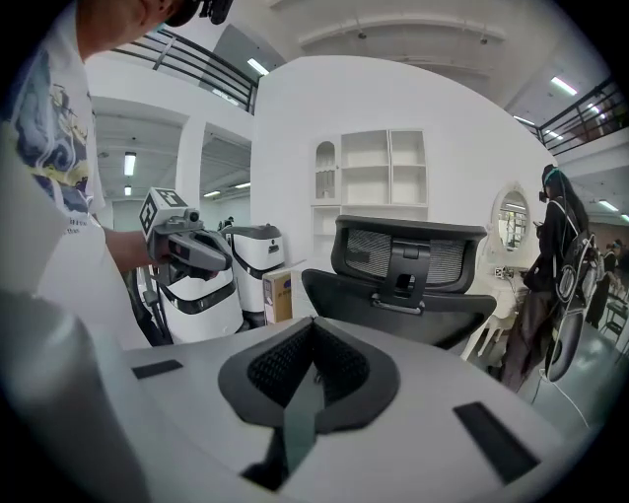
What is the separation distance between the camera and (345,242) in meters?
0.35

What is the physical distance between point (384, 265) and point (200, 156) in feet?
6.73

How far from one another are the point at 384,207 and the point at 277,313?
1.28 metres

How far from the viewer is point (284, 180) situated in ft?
5.48

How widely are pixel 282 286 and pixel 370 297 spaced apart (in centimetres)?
100.8

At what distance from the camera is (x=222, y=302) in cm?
95.0

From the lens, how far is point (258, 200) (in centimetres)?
195.0

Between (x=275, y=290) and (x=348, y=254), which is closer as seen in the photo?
(x=348, y=254)

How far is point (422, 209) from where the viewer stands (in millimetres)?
1053

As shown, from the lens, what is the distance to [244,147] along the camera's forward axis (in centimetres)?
199.9

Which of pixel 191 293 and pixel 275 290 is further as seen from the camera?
pixel 275 290

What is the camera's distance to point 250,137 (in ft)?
5.95

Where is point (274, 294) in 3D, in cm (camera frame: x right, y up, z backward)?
(-32.5, -35.0, -116.9)

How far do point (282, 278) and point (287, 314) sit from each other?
35.8 cm

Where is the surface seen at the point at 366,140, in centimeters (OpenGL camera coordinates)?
(47.1, 101.1, -112.8)

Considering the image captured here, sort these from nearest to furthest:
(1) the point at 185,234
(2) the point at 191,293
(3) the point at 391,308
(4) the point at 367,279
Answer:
(1) the point at 185,234 → (3) the point at 391,308 → (4) the point at 367,279 → (2) the point at 191,293

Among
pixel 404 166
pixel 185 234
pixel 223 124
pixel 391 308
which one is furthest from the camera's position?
pixel 223 124

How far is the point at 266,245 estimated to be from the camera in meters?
1.40

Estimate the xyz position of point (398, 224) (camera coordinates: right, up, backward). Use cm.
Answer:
(13.9, 4.5, -22.4)

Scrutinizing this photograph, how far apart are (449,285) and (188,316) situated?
1.22 metres

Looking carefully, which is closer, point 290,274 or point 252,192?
point 290,274

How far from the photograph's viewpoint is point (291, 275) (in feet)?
3.76

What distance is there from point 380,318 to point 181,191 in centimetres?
192.2
